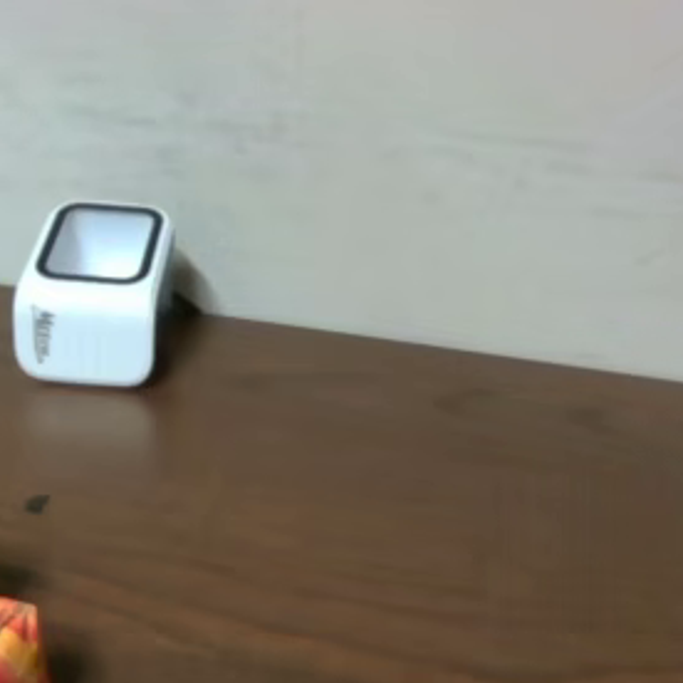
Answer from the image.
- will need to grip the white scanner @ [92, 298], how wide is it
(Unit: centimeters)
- My estimate is 9.0 cm.
